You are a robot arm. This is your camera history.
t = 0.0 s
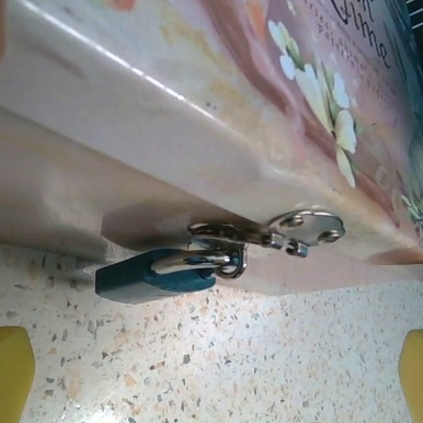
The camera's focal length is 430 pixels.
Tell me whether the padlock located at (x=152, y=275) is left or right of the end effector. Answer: left
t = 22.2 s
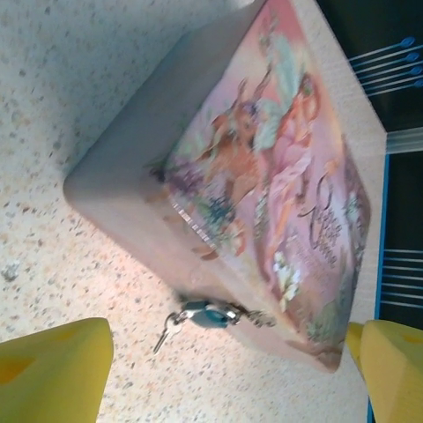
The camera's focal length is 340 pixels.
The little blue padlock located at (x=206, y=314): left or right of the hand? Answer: left
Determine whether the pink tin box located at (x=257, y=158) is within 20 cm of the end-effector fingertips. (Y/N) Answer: Y
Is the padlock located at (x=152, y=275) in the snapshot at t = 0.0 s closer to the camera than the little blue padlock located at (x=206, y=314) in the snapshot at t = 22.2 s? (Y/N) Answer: Y
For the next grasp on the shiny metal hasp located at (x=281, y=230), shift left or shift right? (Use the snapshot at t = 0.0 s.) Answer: right
